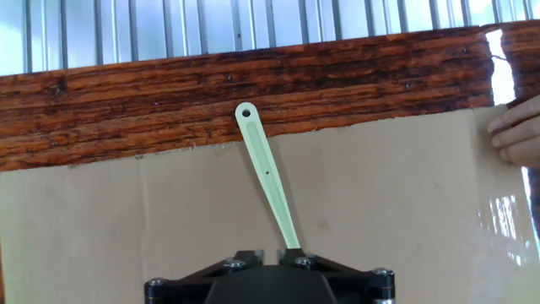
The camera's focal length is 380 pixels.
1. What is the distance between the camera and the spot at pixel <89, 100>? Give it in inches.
16.8 inches
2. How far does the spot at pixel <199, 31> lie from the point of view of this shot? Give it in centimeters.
44.3 centimeters
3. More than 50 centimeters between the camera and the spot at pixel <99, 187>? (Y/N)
N
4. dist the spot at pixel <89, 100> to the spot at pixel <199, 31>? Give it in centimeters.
14.7 centimeters
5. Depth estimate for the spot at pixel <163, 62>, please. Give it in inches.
17.1 inches
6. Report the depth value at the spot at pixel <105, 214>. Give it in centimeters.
41.5 centimeters
